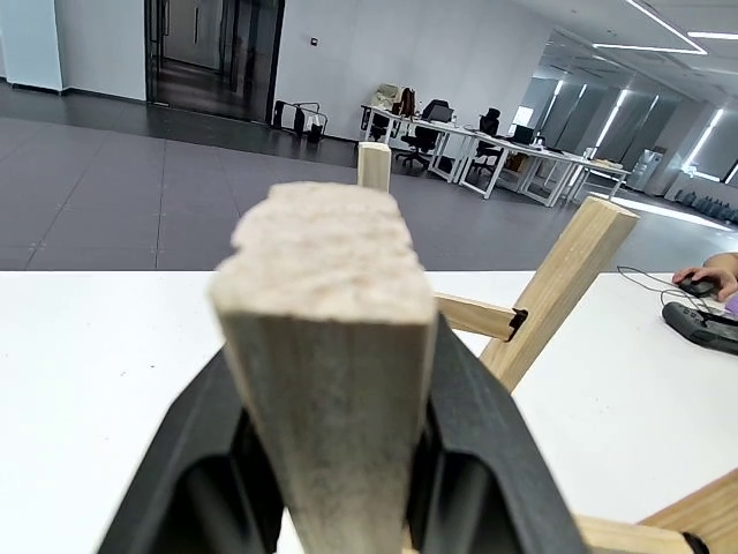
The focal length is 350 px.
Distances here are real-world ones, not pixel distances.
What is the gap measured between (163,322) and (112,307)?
57 mm

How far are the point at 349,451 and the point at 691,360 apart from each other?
0.735 m

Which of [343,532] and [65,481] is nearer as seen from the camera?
[343,532]

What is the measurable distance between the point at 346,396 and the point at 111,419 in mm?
298

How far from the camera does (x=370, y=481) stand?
63 mm

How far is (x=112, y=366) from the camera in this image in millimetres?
305

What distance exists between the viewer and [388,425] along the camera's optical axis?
0.055m

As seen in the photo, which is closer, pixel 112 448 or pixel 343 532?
pixel 343 532

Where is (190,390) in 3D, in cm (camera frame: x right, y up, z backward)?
(-3.2, -1.8, -6.4)

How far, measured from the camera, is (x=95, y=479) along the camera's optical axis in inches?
8.96

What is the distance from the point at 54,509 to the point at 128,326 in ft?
0.592

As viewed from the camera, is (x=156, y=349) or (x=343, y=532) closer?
(x=343, y=532)

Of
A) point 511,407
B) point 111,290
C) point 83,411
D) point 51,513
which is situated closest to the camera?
point 511,407

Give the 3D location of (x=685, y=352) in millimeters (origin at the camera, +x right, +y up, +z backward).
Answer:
(531, -100, -585)

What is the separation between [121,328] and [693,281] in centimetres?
116.6

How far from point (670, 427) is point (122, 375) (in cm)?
58.1

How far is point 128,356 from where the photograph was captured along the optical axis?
0.318 meters

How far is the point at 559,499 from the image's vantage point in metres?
0.049

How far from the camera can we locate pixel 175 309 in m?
0.385

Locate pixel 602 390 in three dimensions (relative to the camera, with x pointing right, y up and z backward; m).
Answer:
(0.295, -0.123, -0.442)

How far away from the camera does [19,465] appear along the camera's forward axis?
222 millimetres

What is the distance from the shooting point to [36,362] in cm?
28.9

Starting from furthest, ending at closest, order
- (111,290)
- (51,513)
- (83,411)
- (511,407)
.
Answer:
(111,290) → (83,411) → (51,513) → (511,407)
